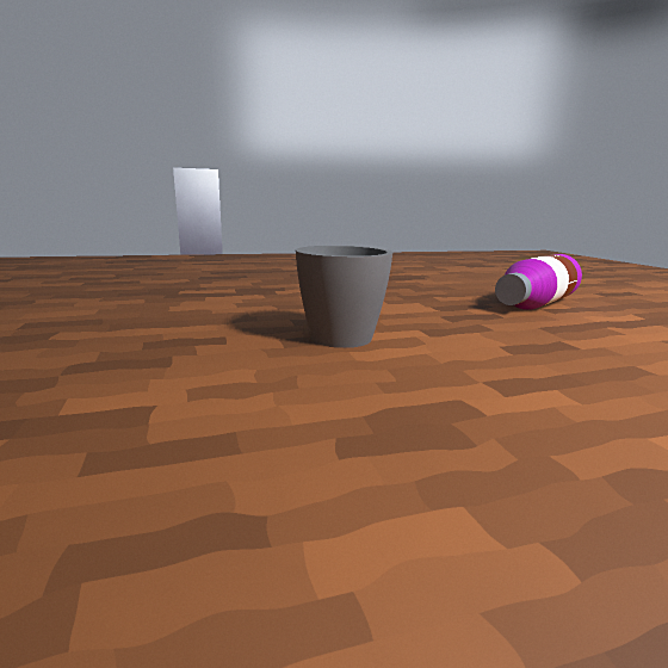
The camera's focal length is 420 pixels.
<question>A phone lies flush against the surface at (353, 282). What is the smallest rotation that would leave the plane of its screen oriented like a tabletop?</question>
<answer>~83°</answer>
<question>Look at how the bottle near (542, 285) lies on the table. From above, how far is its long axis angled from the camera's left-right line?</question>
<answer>~44°</answer>
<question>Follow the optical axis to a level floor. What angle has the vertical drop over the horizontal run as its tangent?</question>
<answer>~18°</answer>
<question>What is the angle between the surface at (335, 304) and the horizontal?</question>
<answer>~79°</answer>
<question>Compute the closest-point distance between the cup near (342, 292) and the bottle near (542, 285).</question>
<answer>~146 millimeters</answer>
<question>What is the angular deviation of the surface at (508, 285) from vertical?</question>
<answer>~0°</answer>
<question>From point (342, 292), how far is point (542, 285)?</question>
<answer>~230 millimeters</answer>
